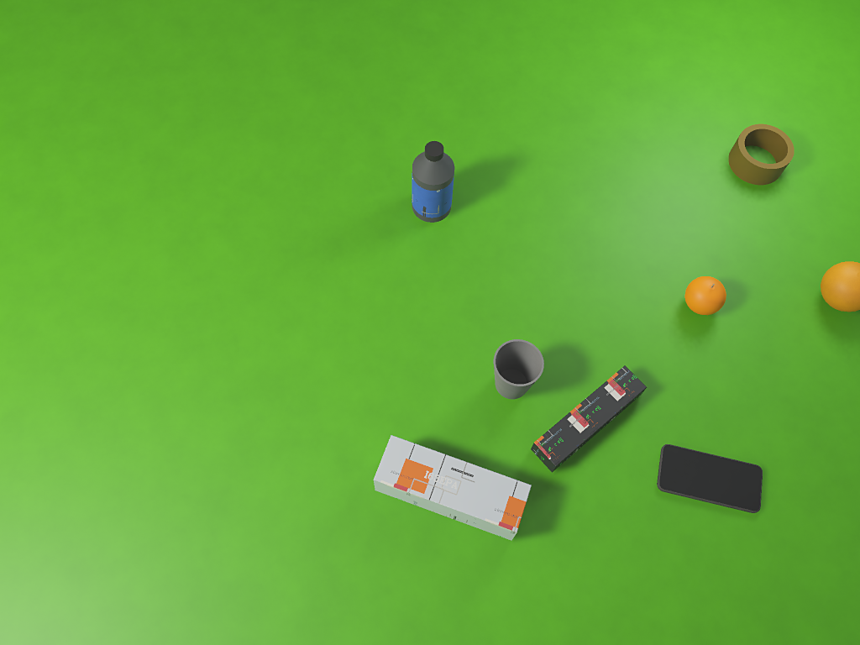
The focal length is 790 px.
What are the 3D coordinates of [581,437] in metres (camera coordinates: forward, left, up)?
(1.170, -0.224, -0.171)

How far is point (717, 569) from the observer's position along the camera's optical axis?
1130mm

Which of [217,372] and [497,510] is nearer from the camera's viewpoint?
[497,510]

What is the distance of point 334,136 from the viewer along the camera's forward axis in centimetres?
143.9

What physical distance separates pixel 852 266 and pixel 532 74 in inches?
26.04

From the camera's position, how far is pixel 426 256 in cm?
133.7

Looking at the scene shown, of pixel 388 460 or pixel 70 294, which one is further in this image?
pixel 70 294

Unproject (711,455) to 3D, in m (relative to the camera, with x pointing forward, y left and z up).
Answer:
(1.193, -0.425, -0.201)

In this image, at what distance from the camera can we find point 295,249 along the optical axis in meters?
1.34

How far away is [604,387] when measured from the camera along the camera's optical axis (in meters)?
1.21

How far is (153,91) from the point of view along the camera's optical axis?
4.832 ft

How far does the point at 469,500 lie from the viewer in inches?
43.22

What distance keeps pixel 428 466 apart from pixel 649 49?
0.95 metres

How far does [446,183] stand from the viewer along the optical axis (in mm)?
1274

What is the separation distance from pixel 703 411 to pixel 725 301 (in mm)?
184

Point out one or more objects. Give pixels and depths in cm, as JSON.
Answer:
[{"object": "bottle", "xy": [432, 183], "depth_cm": 126.4}, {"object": "phone", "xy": [710, 478], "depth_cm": 117.8}]

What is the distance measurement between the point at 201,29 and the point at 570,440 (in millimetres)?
1057

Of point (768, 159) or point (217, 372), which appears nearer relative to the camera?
point (217, 372)
